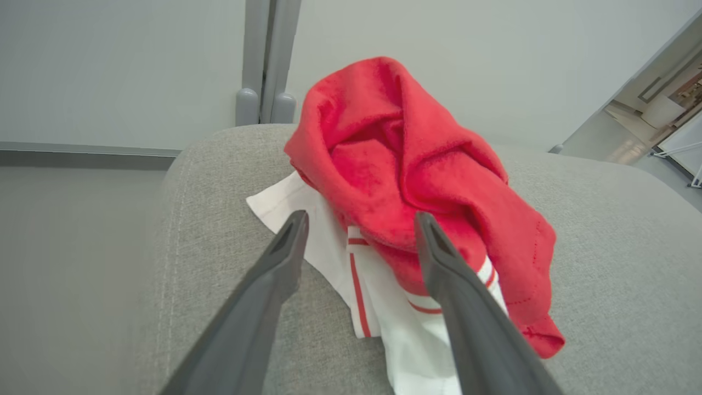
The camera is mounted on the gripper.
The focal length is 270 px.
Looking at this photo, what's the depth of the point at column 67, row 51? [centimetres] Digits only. 38
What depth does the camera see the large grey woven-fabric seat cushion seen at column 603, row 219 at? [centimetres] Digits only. 35
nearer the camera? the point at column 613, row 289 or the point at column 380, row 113 point at column 380, row 113
